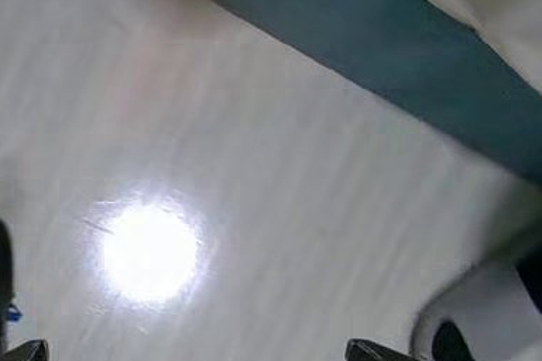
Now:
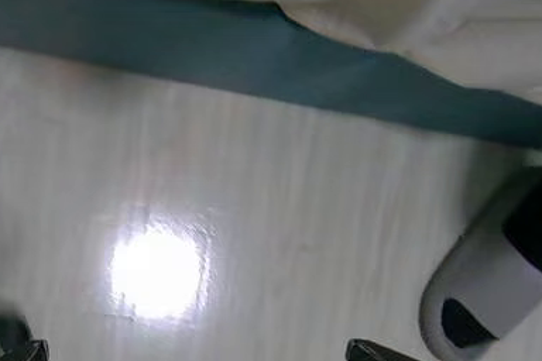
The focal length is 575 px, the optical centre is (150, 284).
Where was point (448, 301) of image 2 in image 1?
[445, 322]
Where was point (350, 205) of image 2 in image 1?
[378, 203]
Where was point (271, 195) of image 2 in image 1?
[306, 169]
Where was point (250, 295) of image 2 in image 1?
[257, 261]
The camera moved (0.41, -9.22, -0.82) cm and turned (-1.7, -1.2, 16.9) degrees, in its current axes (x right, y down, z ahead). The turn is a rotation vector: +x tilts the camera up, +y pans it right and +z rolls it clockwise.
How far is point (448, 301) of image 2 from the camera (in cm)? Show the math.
In image 1: (445, 322)
Lens distortion: small
Corrected for the turn = (445, 322) rotated by (1.7, 1.2, -16.9) degrees = (456, 215)
Disparity in y = 215 − 301 = -86 px
Pixels from centre = 215 − 284 = -69 px
Depth = (focal length × move down − pixels from centre × move ahead) / disparity = (575 × (-9.22) − (-69) × (-0.82)) / (-86) = (-5301.5 − 56.58) / (-86) = -5358.08 / (-86) = 62.3 cm
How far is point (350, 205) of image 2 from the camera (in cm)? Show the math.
In image 1: (378, 203)
Lens distortion: small
Corrected for the turn = (378, 203) rotated by (1.7, 1.2, -16.9) degrees = (357, 119)
Disparity in y = 119 − 205 = -86 px
Pixels from centre = 119 − 284 = -165 px
Depth = (focal length × move down − pixels from centre × move ahead) / disparity = (575 × (-9.22) − (-165) × (-0.82)) / (-86) = (-5301.5 − 135.3) / (-86) = -5436.8 / (-86) = 63.2 cm
